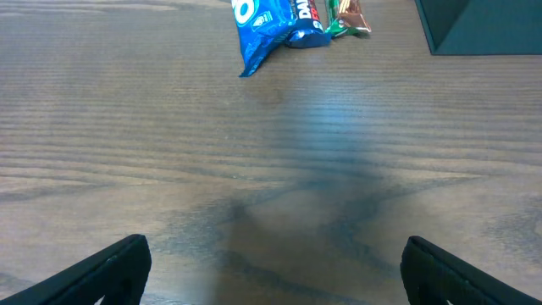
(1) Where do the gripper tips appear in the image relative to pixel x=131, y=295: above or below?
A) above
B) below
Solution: A) above
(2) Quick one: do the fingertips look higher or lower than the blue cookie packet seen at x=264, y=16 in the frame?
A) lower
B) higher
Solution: A) lower
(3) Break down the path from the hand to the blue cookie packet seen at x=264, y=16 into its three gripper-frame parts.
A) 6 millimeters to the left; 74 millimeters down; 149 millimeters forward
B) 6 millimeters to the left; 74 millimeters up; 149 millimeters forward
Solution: B) 6 millimeters to the left; 74 millimeters up; 149 millimeters forward
